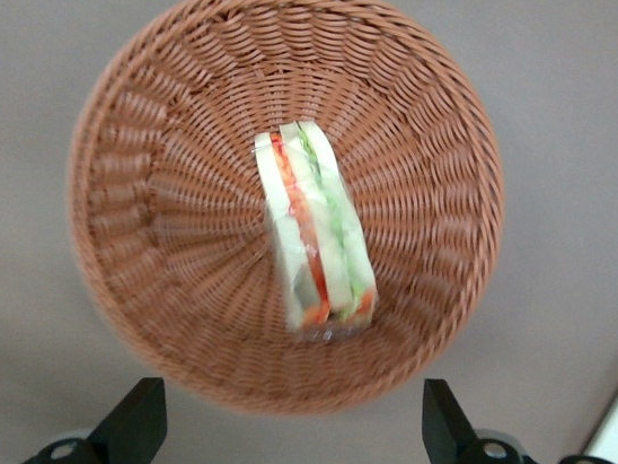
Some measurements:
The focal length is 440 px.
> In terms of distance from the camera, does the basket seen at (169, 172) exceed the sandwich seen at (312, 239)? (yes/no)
yes
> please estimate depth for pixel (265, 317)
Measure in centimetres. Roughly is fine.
Roughly 35 cm.
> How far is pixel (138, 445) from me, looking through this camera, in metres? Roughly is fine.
Depth: 0.13 m.
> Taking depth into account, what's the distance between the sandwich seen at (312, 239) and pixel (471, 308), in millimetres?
About 130 mm apart.
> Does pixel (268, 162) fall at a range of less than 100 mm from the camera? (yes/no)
no
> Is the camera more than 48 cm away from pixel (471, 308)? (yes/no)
no
